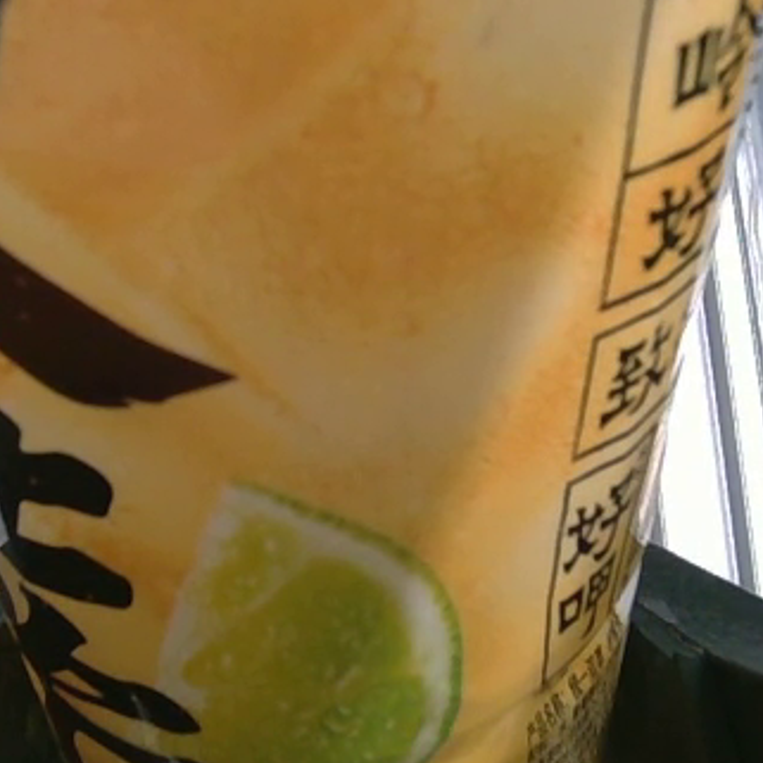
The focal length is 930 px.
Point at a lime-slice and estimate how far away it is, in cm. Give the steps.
Location: (310, 652)
Opposite edges: (167, 643), (440, 740)
Apparent size = √((440 - 167)² + (740 - 643)²) = 290 px
Physical size ≈ 2.3 cm
Depth = focal length · physical size / apparent size = 930 · 2.3 / 290 = 7.4 cm
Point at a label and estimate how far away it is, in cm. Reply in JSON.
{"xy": [284, 153], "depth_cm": 4.8}
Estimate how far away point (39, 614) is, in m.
0.075
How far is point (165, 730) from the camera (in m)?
0.075
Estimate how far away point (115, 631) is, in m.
0.070
